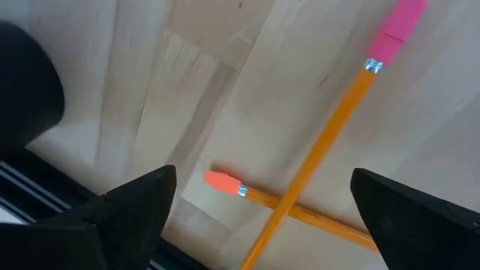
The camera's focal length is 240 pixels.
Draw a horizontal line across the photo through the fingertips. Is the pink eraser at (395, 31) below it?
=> No.
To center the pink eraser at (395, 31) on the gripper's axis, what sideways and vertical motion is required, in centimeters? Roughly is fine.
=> Go 5 cm to the right and 6 cm up.
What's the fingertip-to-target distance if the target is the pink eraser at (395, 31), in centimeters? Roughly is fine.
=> roughly 8 cm
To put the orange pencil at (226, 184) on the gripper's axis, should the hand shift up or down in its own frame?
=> Move the gripper down.
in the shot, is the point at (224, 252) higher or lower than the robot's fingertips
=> In the shot, the point at (224, 252) appears lower than the robot's fingertips.
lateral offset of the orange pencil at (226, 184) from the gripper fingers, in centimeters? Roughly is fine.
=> It's 2 cm to the left.
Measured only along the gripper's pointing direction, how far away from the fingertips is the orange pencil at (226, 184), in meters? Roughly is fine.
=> About 0.04 m.
